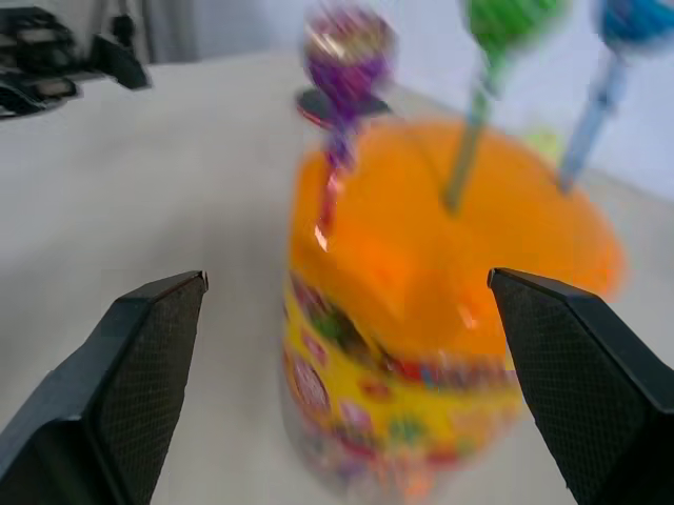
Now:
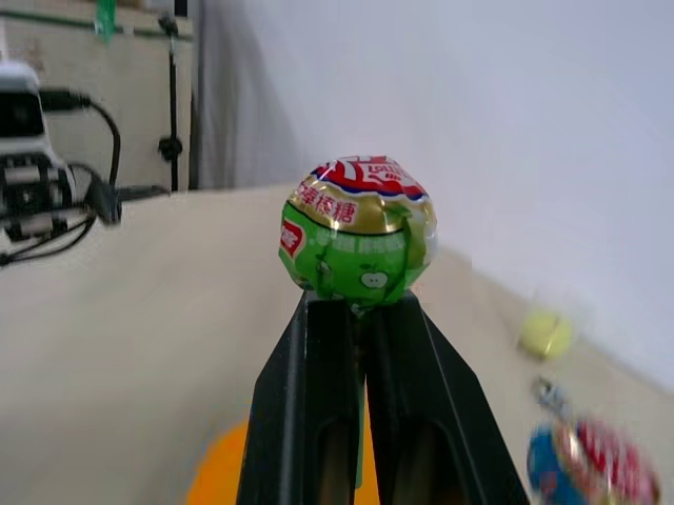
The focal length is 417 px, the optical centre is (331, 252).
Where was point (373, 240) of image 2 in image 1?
moved
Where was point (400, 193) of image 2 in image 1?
on the gripper
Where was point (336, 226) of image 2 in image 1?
moved
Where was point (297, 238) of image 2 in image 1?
on the gripper
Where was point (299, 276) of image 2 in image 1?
on the gripper
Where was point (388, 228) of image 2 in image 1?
moved
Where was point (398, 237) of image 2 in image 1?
moved
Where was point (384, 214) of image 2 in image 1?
moved
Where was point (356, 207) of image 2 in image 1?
moved
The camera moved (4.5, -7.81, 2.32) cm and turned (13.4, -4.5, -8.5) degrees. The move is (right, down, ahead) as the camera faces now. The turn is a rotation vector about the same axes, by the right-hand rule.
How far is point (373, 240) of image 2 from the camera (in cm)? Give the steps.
Match in image 1: it moved, so can't triangulate
Depth by eye ≈ 7.0 cm
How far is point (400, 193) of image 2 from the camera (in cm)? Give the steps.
Match in image 1: it moves with the camera, so can't triangulate
Depth by eye ≈ 7.5 cm
